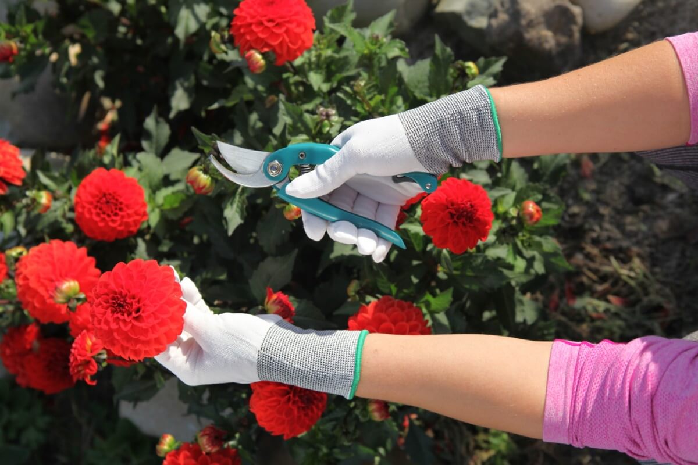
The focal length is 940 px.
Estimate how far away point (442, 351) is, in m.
0.779
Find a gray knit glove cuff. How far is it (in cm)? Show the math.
Location: (311, 358)
Opposite edges: (259, 351), (360, 364)
Span in the image = √((360 - 259)² + (364 - 351)²) = 102 px
Physical span ≈ 8.8 cm
Distance = focal length × physical span / span in the image = 940 × 8.8 / 102 = 81.1 cm
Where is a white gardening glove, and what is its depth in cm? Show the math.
Location: (393, 157)
Opposite edges: (303, 222), (491, 102)
Span in the image = √((491 - 303)² + (222 - 102)²) = 223 px
Physical span ≈ 19.9 cm
Distance = focal length × physical span / span in the image = 940 × 19.9 / 223 = 83.9 cm
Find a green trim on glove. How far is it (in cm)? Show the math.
Location: (495, 124)
Opposite edges: (488, 88), (501, 160)
Span in the image = √((501 - 488)² + (160 - 88)²) = 73 px
Physical span ≈ 6.4 cm
Distance = focal length × physical span / span in the image = 940 × 6.4 / 73 = 82.4 cm
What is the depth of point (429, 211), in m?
0.866
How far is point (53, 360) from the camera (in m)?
1.093
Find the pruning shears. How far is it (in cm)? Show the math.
Location: (305, 163)
Opposite edges: (210, 154), (430, 192)
Span in the image = √((430 - 210)² + (192 - 154)²) = 223 px
Physical span ≈ 20.5 cm
Distance = focal length × physical span / span in the image = 940 × 20.5 / 223 = 86.4 cm
